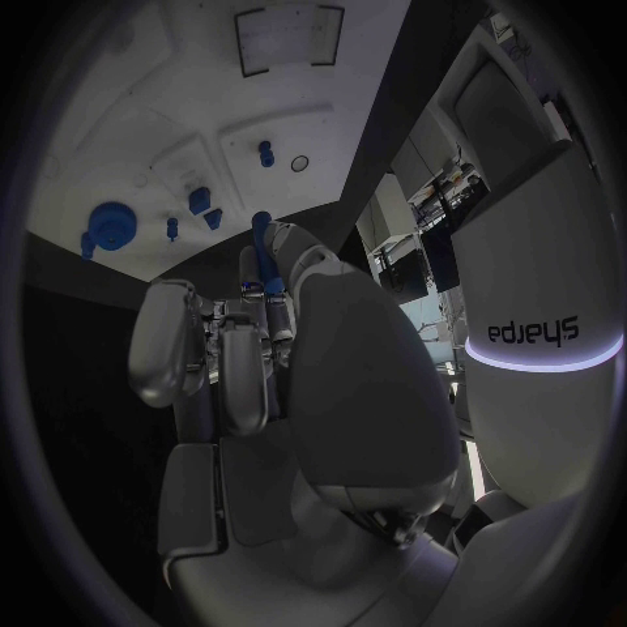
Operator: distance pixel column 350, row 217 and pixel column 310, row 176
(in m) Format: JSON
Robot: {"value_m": 0.195}
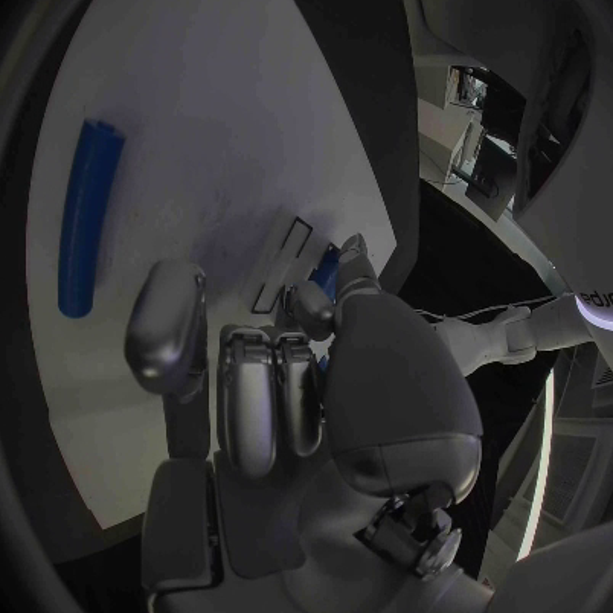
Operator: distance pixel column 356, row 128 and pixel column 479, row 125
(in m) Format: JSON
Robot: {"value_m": 2.430}
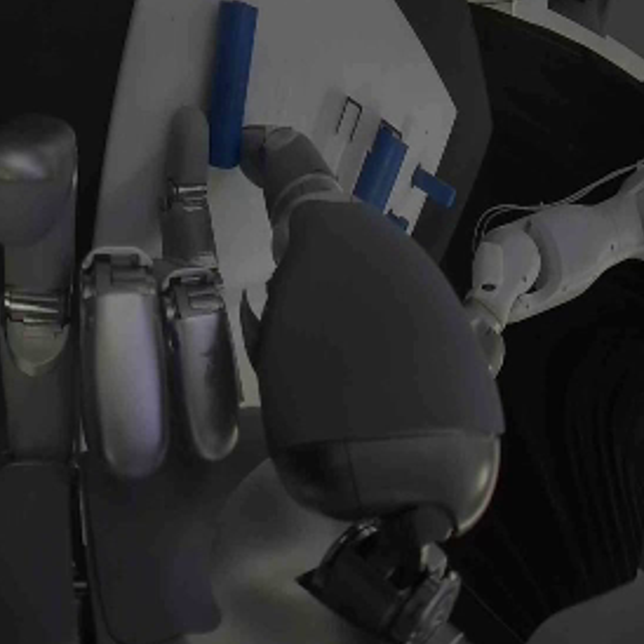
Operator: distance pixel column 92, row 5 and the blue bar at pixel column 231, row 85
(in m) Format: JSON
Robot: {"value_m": 0.055}
